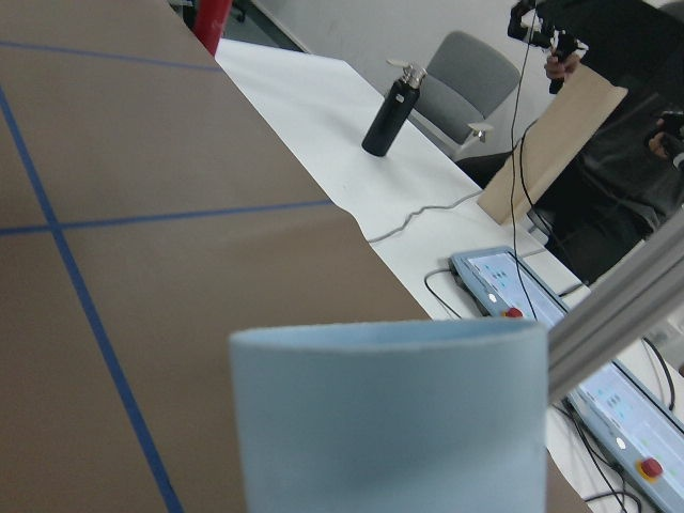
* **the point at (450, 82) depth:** 2443 millimeters.
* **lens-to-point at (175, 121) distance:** 770 millimeters.
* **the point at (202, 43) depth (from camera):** 1133 millimeters.
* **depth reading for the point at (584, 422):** 791 millimeters.
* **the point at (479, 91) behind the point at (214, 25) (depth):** 1249 millimeters.
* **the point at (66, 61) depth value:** 766 millimeters.
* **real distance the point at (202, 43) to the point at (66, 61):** 425 millimeters.
